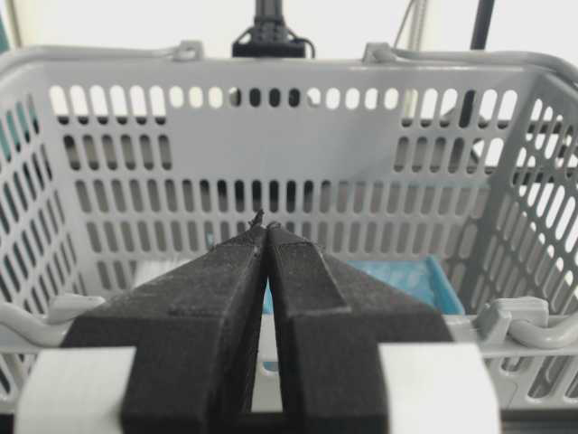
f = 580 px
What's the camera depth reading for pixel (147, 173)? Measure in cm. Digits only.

51.9

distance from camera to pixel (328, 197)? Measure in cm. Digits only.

55.4

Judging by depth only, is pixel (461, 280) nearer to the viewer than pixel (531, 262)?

no

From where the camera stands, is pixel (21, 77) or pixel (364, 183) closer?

pixel (21, 77)

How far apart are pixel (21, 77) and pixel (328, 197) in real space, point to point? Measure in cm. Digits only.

28.5

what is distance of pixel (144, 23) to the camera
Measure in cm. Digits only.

115.9

